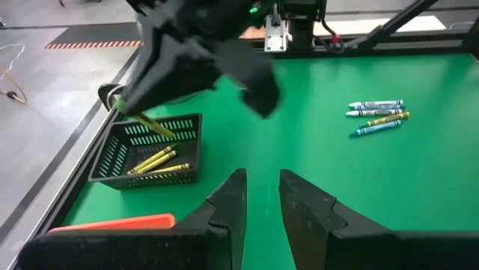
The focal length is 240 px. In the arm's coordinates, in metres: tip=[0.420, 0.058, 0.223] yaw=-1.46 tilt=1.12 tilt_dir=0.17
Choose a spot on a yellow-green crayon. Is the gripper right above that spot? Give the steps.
Yellow-green crayon: at (405, 115)
Spot straight below the gripper: below the picture
Offset right in the picture ≈ 0.247 m
Offset up in the picture ≈ 0.251 m
Picture right, in the arm's axes = (cos(yaw), sin(yaw)) = (cos(-1.46), sin(-1.46)) = (0.111, -0.994)
Picture up, in the arm's axes = (-sin(yaw), cos(yaw)) = (0.994, 0.111)
Move = offset right × picture right + offset up × picture up = 0.247 × (0.111, -0.994) + 0.251 × (0.994, 0.111) = (0.277, -0.218) m
New position = tip + move = (0.420, 0.058) + (0.277, -0.218) = (0.697, -0.160) m
Length of the move = √(0.277² + (-0.218)²) = 0.352 m
Lined up (within 0.02 m)? 0.352 ≥ 0.02, so no
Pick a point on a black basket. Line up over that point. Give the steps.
Black basket: at (132, 143)
Spot straight below the gripper: below the picture
Offset right in the picture ≈ -0.227 m
Offset up in the picture ≈ 0.223 m
Picture right, in the arm's axes = (cos(yaw), sin(yaw)) = (cos(-1.46), sin(-1.46)) = (0.111, -0.994)
Picture up, in the arm's axes = (-sin(yaw), cos(yaw)) = (0.994, 0.111)
Move = offset right × picture right + offset up × picture up = -0.227 × (0.111, -0.994) + 0.223 × (0.994, 0.111) = (0.196, 0.250) m
New position = tip + move = (0.420, 0.058) + (0.196, 0.250) = (0.616, 0.308) m
Length of the move = √(0.196² + 0.250²) = 0.318 m
Already lined up (within 0.02 m)? 0.318 ≥ 0.02, so no
